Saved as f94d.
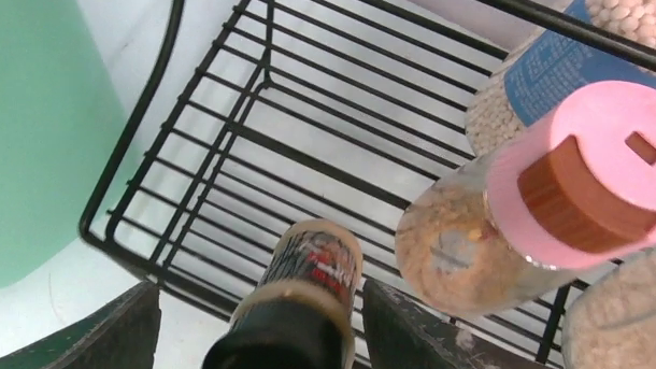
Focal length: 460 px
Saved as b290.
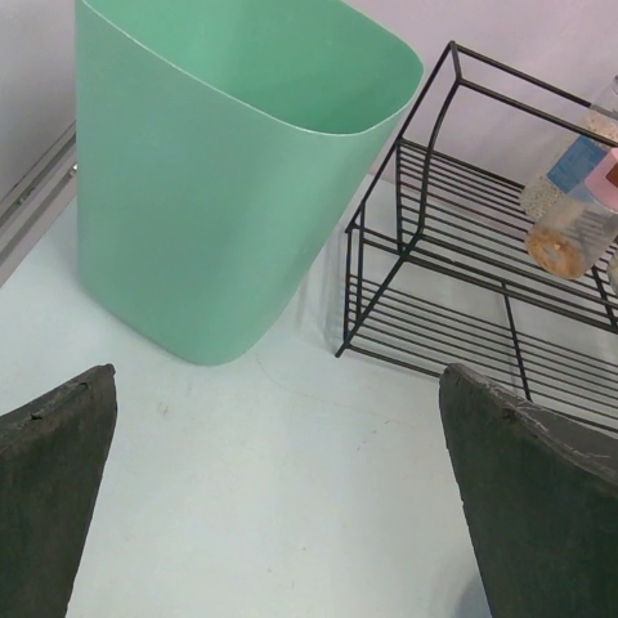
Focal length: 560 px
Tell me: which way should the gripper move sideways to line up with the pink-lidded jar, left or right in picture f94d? Right
